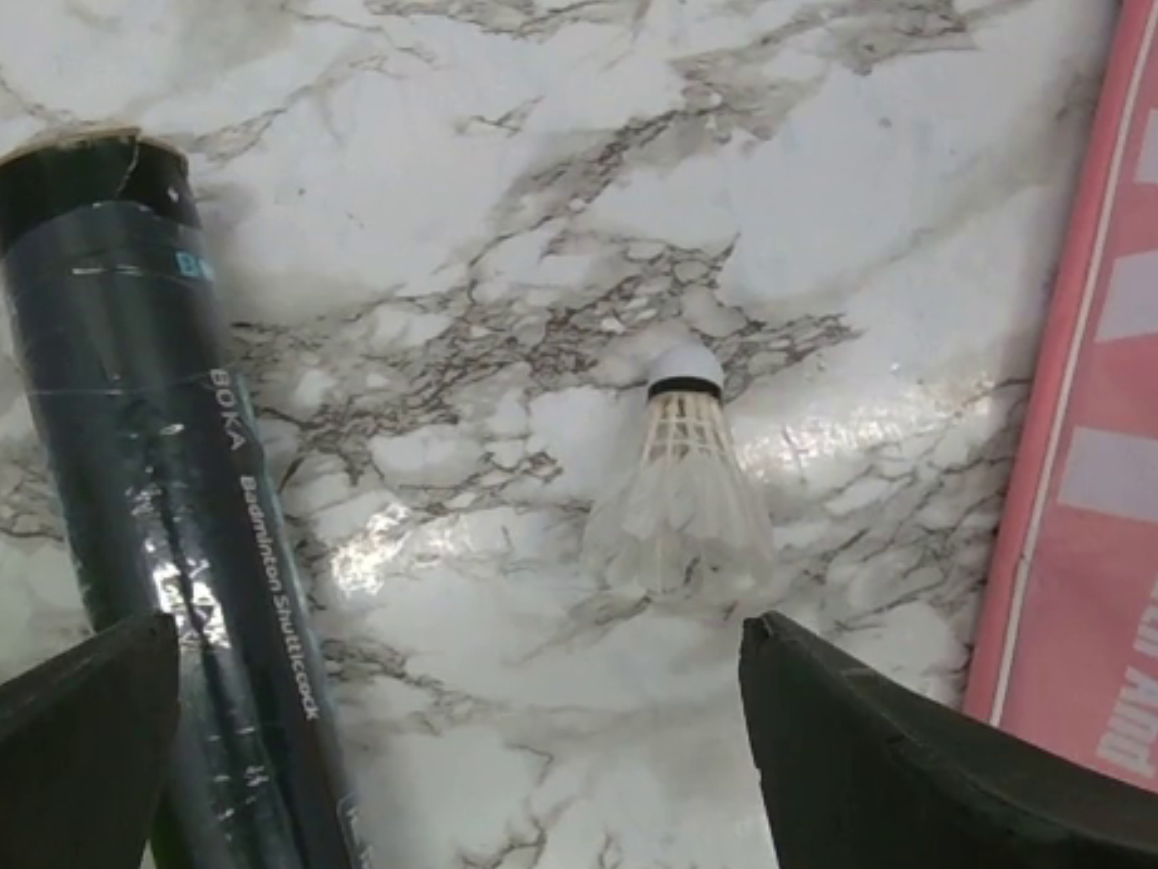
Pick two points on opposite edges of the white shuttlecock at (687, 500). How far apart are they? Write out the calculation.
Real size ≈ 8.9 cm
Opposite edges: (672, 601), (710, 353)
Size in pixels = sqrt((710 - 672)^2 + (601 - 353)^2) = 251 px
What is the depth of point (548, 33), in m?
0.370
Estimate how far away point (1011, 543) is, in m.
0.344
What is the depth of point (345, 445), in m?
0.360
